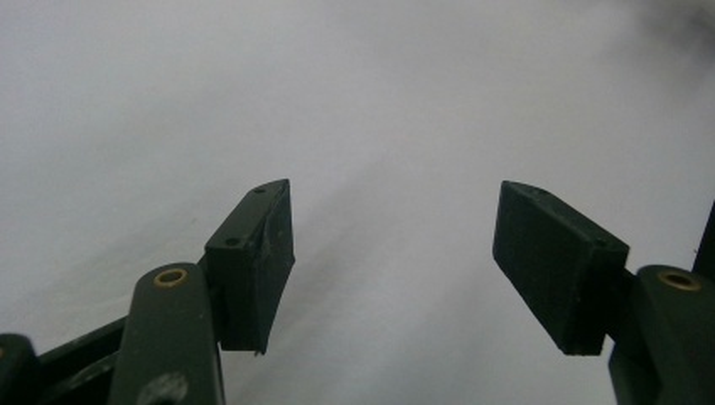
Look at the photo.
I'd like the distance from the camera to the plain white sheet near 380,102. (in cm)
19.0
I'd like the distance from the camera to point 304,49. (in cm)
19.3
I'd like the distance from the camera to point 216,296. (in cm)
7.0
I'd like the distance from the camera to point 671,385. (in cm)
4.9
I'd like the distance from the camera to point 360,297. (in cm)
14.5
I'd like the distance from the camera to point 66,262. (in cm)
12.5
